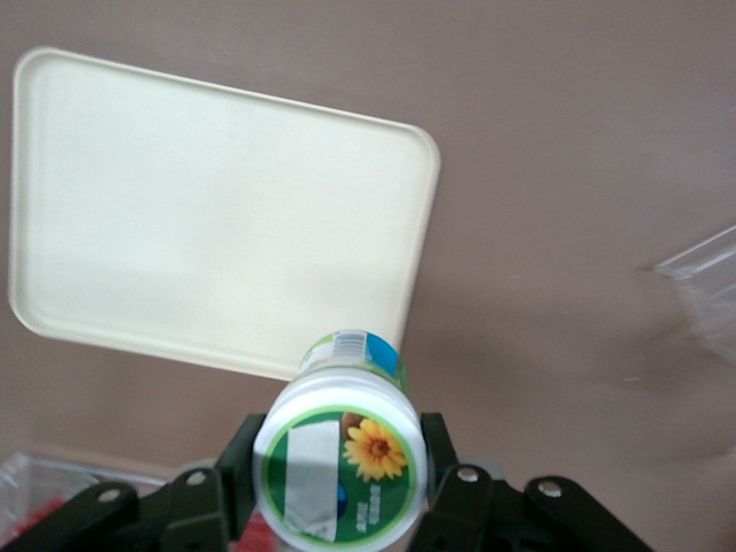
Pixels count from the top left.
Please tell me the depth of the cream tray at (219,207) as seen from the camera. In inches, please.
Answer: 16.7 in
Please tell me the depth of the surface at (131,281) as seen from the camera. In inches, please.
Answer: 17.3 in
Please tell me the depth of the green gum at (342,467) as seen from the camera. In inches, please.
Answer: 5.1 in
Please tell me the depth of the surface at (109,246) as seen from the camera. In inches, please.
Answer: 17.0 in
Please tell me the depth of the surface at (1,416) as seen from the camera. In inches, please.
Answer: 18.6 in
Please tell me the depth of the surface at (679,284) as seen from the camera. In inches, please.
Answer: 17.5 in
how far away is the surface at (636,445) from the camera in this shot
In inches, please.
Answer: 19.1 in
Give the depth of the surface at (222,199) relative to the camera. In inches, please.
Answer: 16.6 in
